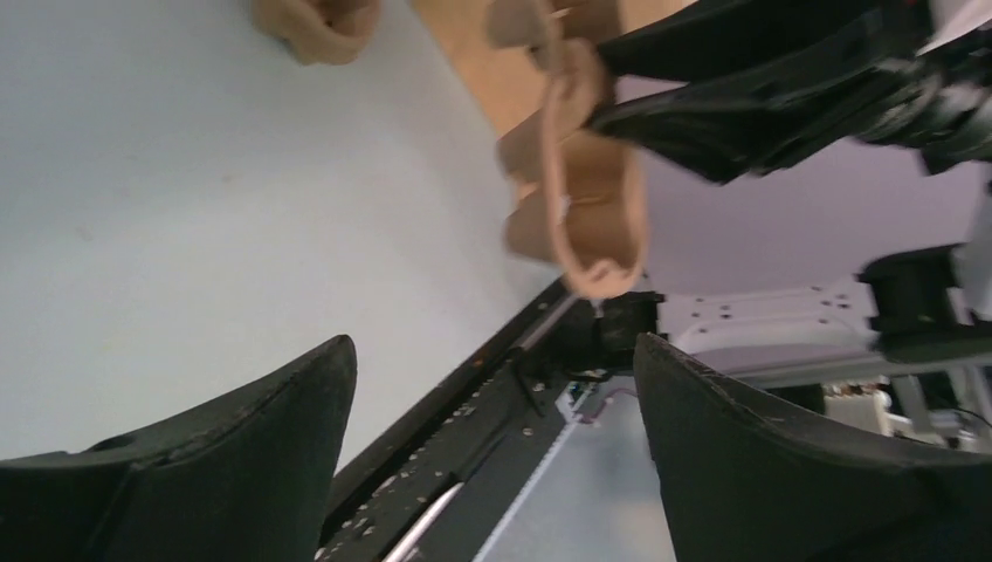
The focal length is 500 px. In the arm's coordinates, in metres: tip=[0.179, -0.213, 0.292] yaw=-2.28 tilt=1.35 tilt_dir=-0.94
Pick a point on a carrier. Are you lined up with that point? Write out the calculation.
Carrier: pixel (579, 187)
Going straight down, the gripper lands at: (193, 420)
Gap right in the picture ~ 0.101 m
Gap up in the picture ~ 0.113 m
Picture right, in the arm's axes = (cos(yaw), sin(yaw)) = (cos(-2.28), sin(-2.28)) = (-0.651, -0.759)
Picture up, in the arm's axes = (-sin(yaw), cos(yaw)) = (0.759, -0.651)
Move = gap right * picture right + gap up * picture up = 0.101 * (-0.651, -0.759) + 0.113 * (0.759, -0.651) = (0.020, -0.150) m
Goal = tip + move = (0.179, -0.213) + (0.020, -0.150) = (0.199, -0.363) m
Distance to move = sqrt(0.020**2 + (-0.150)**2) = 0.151 m
Lined up (within 0.02 m)? 0.151 >= 0.02, so no
